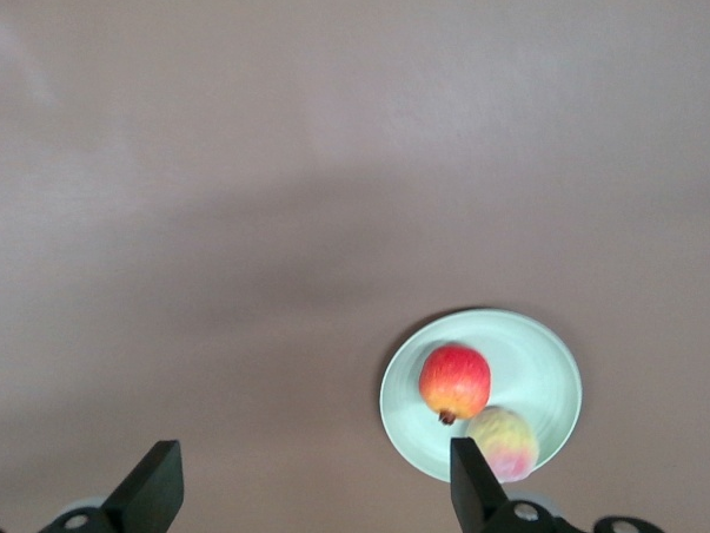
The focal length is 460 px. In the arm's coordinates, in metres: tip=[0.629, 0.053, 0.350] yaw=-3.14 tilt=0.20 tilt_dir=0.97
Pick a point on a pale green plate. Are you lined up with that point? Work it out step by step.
Pale green plate: pixel (536, 381)
Going straight down, the gripper lands at: (370, 244)
Offset right in the image ≈ 0.194 m
Offset up in the image ≈ -0.157 m
Image right, in the arm's axes = (cos(yaw), sin(yaw)) = (cos(-3.14), sin(-3.14)) = (-1.000, -0.002)
Image up, in the arm's axes = (-sin(yaw), cos(yaw)) = (0.002, -1.000)
Move = offset right × image right + offset up × image up = 0.194 × (-1.000, -0.002) + (-0.157) × (0.002, -1.000) = (-0.194, 0.157) m
Goal = tip + move = (0.629, 0.053) + (-0.194, 0.157) = (0.435, 0.210) m
Distance to move = √((-0.194)² + 0.157²) = 0.250 m
Lined up (within 0.02 m)? 0.250 ≥ 0.02, so no
